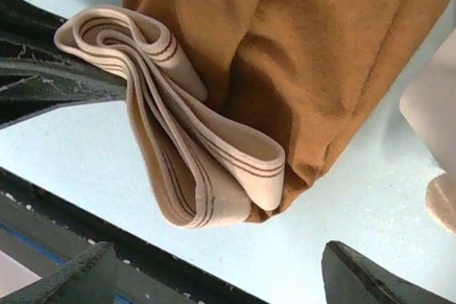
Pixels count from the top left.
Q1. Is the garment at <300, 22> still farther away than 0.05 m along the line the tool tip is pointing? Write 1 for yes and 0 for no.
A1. 0

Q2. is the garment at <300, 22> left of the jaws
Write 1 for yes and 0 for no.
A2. 0

